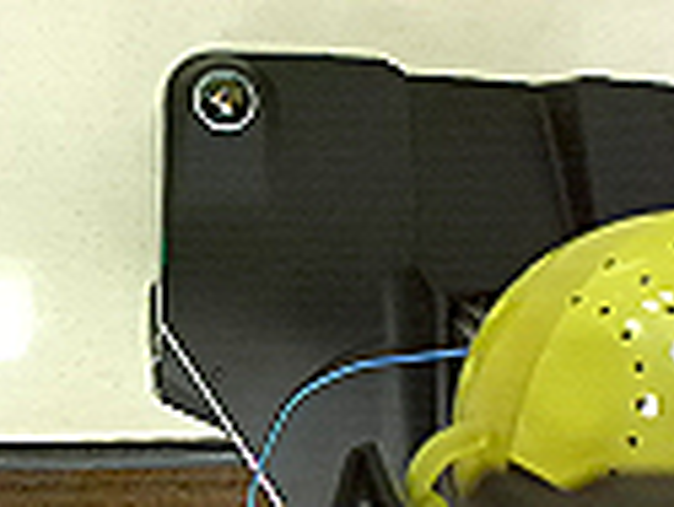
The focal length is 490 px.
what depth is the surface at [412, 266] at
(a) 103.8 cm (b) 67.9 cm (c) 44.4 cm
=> c
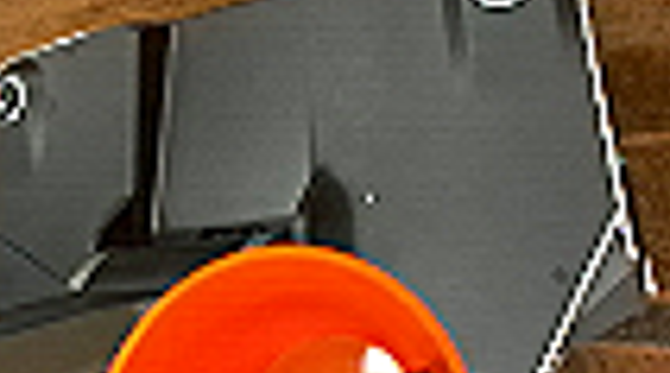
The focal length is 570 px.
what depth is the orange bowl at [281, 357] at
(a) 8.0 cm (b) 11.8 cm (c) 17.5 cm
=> c
